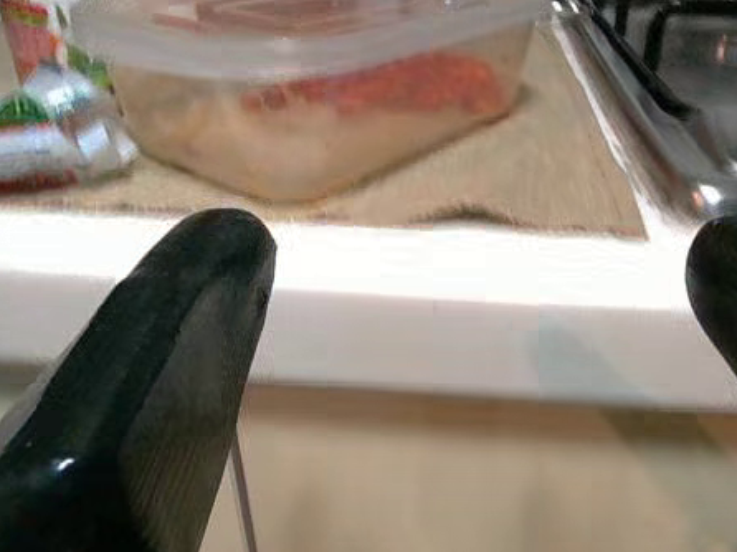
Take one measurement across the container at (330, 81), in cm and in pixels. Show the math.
True span ≈ 16.5 cm
Edges: (121, 102), (523, 63)
Apparent span = √((523 - 121)² + (102 - 63)²) = 404 px
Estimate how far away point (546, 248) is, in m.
0.204
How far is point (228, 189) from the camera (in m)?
0.229
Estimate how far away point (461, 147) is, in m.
0.272
